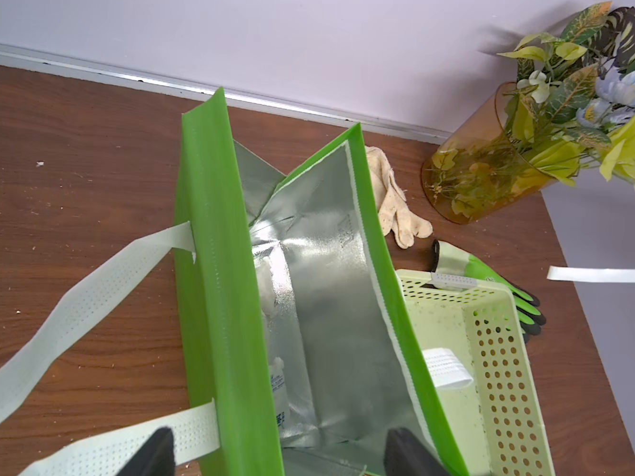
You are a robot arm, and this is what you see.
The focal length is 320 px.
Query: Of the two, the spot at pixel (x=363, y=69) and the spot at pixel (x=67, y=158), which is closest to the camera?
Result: spot at pixel (x=67, y=158)
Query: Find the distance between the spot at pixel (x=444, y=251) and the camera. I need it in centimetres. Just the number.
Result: 57.4
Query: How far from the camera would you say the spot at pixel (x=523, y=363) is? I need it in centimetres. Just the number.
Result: 48.2
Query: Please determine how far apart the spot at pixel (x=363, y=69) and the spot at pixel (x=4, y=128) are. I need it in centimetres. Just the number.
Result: 52.6
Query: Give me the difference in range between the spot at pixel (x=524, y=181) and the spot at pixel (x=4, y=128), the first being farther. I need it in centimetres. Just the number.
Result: 17.1
